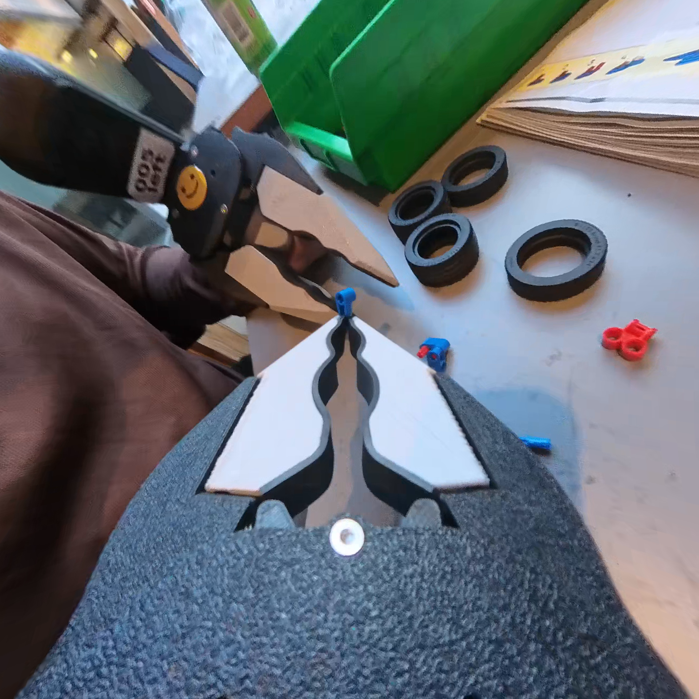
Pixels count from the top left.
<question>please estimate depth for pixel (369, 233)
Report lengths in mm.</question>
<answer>~262 mm</answer>
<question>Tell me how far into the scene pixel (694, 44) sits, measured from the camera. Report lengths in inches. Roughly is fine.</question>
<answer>~6 in</answer>
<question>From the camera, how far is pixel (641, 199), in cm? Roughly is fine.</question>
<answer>~15 cm</answer>
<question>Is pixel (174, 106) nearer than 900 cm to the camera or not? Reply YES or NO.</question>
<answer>YES</answer>
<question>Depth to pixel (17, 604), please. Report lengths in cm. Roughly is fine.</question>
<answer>~14 cm</answer>
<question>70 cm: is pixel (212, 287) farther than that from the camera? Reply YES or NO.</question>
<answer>NO</answer>
